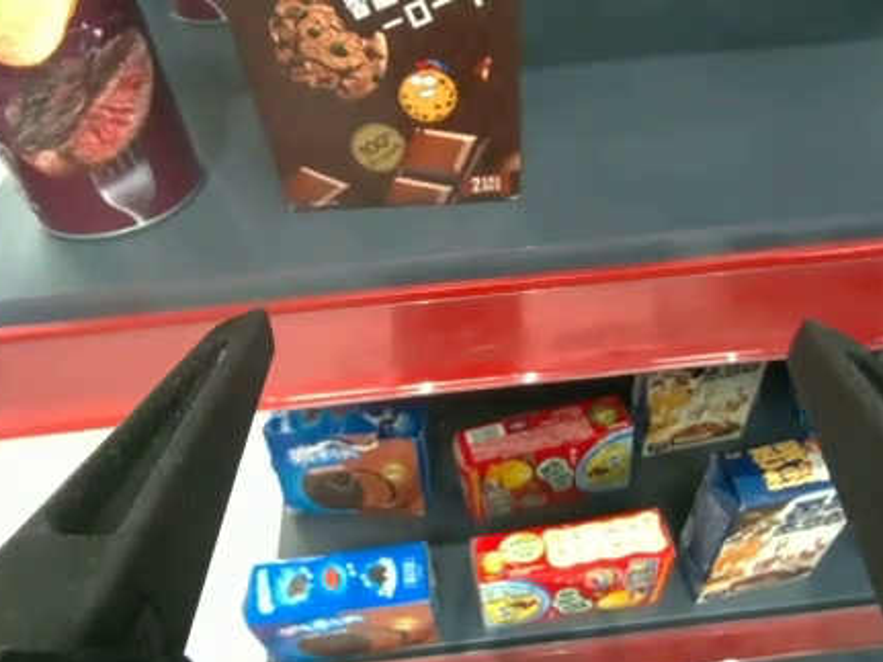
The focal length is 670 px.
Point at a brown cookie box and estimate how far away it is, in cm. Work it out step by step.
Location: (375, 146)
Edge pixels: (257, 104), (519, 104)
Size in pixels = 519 - 257 = 262 px
Actual size ≈ 8.6 cm
Distance = focal length × actual size / size in pixels = 670 × 8.6 / 262 = 22.0 cm
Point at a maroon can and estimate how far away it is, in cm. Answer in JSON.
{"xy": [48, 64], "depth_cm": 20.4}
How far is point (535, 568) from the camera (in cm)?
47.4
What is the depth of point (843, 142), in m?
0.278
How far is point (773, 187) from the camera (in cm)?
25.9
